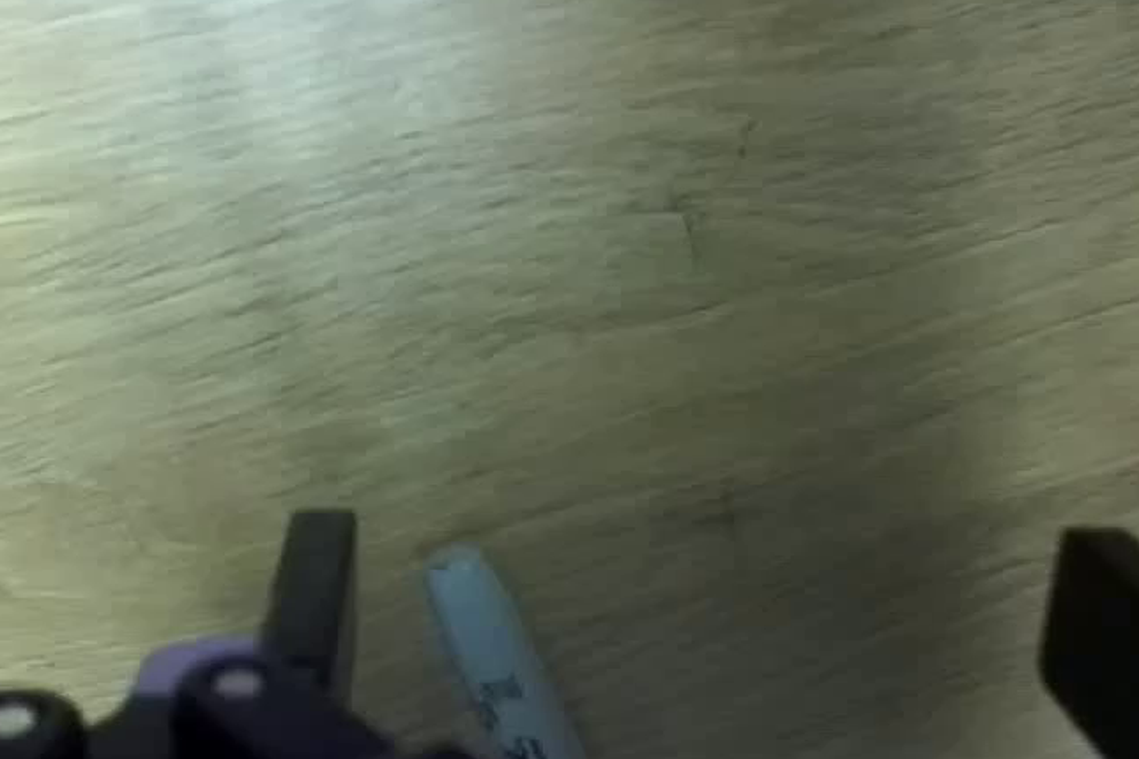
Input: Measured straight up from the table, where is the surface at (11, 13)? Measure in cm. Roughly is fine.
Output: Approx. 0 cm.
